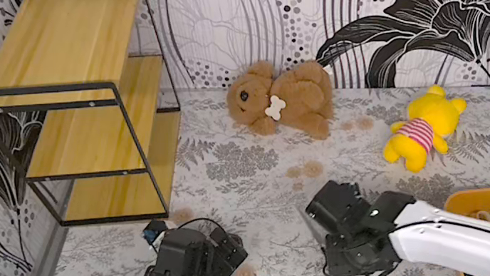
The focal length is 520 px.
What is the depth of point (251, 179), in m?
1.080
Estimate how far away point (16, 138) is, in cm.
95.3
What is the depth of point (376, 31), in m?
1.158
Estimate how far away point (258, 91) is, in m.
1.104
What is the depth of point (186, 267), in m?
0.687
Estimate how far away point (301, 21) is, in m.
1.136
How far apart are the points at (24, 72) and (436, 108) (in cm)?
76.3
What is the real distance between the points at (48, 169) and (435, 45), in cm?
82.6
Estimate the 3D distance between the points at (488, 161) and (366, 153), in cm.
25.8
